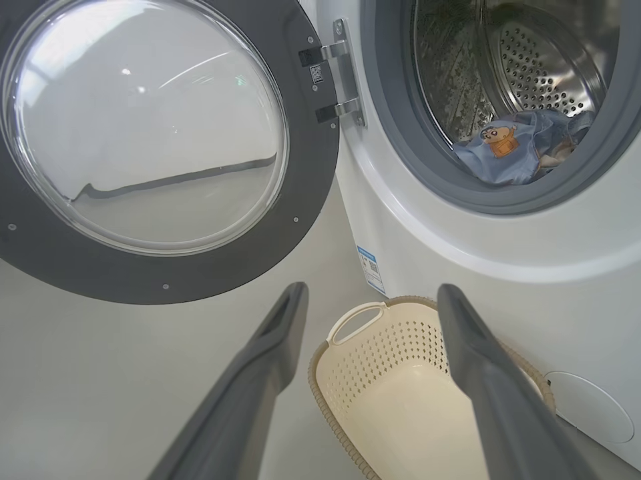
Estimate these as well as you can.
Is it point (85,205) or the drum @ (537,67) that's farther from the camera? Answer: the drum @ (537,67)
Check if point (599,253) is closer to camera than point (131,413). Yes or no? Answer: yes
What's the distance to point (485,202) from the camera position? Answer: roughly 37.7 centimetres
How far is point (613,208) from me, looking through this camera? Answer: roughly 25.4 centimetres
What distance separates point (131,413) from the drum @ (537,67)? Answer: roughly 104.0 centimetres
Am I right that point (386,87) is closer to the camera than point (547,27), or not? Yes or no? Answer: yes
